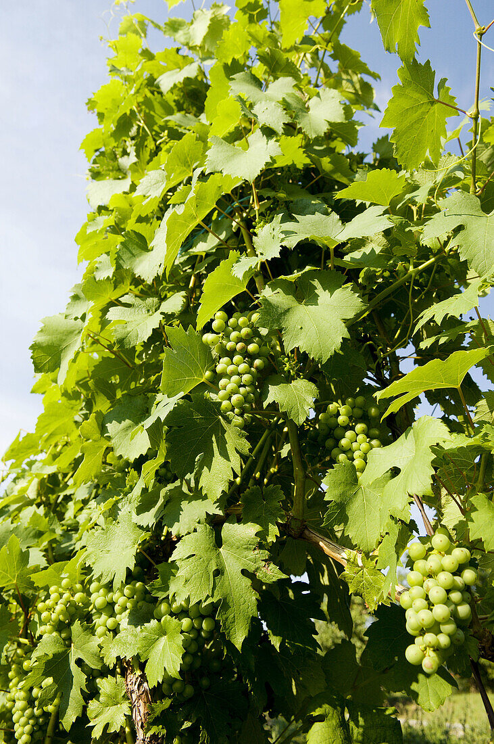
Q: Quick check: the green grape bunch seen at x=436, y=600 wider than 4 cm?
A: Yes.
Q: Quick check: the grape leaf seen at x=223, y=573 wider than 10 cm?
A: Yes.
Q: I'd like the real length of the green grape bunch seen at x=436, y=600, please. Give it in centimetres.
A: 15.0
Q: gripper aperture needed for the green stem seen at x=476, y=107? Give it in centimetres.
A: 0.5
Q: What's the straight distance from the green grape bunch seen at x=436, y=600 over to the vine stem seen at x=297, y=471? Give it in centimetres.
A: 27.1
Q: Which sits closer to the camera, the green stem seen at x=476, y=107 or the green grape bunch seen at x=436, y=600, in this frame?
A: green grape bunch
